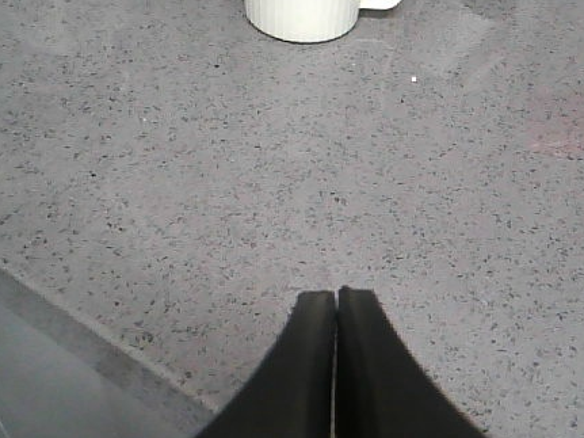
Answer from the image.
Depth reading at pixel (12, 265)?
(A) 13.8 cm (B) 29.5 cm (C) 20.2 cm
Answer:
(B) 29.5 cm
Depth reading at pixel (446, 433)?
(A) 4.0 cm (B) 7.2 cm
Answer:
(B) 7.2 cm
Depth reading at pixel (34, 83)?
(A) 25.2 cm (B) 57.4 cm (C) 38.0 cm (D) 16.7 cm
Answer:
(C) 38.0 cm
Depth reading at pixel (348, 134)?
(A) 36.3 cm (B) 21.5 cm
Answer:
(A) 36.3 cm
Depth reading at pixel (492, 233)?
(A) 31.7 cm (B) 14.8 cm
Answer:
(A) 31.7 cm
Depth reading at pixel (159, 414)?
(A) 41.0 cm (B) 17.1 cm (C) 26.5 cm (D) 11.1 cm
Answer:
(C) 26.5 cm
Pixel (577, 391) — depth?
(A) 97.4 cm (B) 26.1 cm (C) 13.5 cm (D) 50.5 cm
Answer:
(B) 26.1 cm
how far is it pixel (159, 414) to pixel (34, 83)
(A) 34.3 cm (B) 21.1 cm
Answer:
(B) 21.1 cm
